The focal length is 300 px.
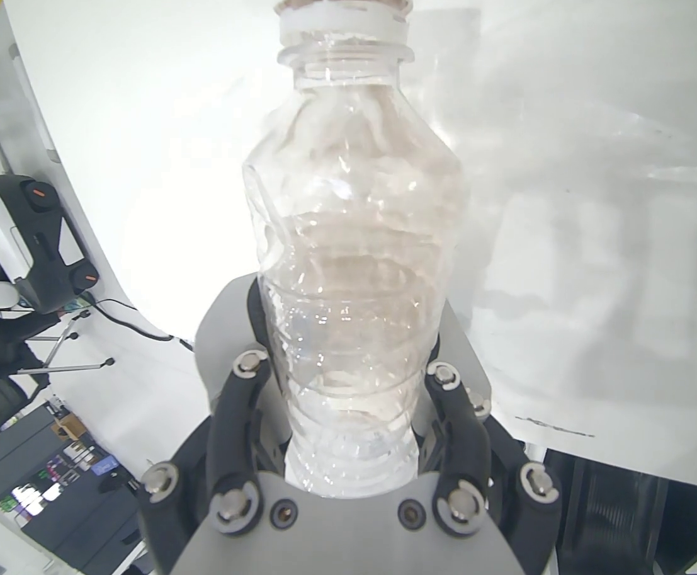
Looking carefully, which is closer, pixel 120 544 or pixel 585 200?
pixel 585 200

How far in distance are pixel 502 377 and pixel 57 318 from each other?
241.8 cm

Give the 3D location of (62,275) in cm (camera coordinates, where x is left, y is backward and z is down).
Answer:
(143.2, -144.3, -6.3)

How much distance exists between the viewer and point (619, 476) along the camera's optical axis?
49.9cm

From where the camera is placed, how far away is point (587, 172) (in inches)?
3.83

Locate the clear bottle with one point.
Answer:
(349, 218)

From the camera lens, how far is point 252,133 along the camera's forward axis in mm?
143

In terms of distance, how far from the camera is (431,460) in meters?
0.078

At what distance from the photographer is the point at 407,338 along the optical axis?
0.091 metres

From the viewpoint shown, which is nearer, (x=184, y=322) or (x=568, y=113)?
(x=568, y=113)

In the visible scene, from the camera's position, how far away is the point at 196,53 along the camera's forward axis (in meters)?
0.137

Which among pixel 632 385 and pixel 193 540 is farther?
pixel 632 385

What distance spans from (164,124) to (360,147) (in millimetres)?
146

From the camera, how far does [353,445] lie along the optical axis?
104 millimetres

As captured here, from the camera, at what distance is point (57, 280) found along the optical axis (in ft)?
4.692

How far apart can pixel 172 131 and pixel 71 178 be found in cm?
13.8

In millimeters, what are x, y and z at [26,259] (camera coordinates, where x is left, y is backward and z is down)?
(1470, -1291, -133)

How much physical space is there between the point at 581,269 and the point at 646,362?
50mm
